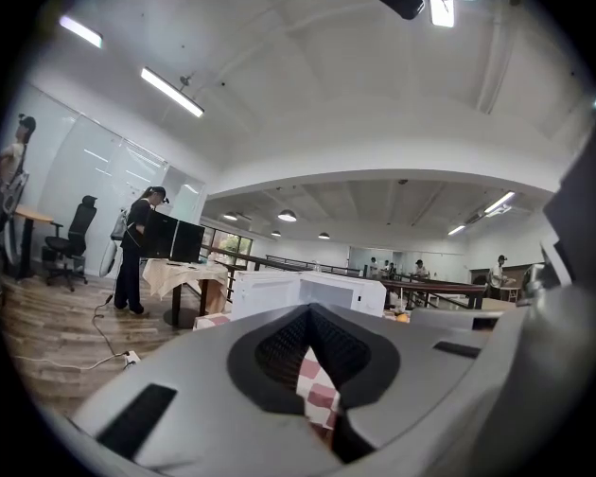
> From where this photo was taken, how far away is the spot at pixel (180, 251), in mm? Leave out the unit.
1370
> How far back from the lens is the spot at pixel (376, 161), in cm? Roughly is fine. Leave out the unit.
131
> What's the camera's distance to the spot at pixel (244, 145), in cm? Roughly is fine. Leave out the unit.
271
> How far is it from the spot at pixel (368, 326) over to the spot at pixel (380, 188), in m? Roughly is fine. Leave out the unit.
3.49
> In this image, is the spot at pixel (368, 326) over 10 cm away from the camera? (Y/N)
N
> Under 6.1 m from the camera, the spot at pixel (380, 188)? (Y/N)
Y
